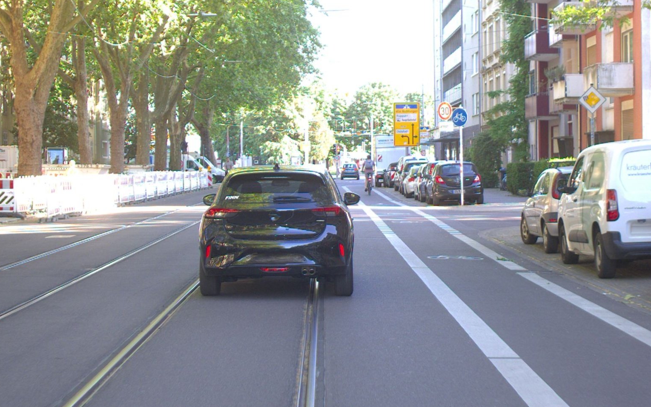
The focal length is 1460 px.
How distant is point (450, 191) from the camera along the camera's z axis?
160ft

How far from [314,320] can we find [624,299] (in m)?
4.51

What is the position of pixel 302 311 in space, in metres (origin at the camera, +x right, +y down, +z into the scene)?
(-0.22, 1.07, 14.54)

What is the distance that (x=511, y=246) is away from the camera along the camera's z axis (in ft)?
86.1

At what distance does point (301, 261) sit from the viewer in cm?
1515

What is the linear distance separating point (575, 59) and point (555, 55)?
1460 millimetres

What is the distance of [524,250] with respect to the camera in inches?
991

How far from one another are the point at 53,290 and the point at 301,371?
7469mm

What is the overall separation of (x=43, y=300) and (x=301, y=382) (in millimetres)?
6642

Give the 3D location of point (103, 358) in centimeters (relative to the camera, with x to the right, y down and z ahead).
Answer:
(-171, 119, 1129)

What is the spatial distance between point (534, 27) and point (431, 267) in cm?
5334

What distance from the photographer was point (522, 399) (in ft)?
30.7

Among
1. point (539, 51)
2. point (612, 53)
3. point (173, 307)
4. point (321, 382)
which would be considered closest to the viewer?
point (321, 382)

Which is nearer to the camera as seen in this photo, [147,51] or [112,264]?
[112,264]

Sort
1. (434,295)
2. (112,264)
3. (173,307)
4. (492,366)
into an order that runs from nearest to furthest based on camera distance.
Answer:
(492,366) → (173,307) → (434,295) → (112,264)

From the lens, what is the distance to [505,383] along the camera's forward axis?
10055 millimetres

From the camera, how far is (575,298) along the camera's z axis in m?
16.5

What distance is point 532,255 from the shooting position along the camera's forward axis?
2422 cm

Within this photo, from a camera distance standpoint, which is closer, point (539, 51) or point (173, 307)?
point (173, 307)

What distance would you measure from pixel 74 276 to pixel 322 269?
528cm

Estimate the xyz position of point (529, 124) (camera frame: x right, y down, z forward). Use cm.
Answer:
(1030, -395, 7356)

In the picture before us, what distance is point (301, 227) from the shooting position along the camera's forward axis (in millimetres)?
15245
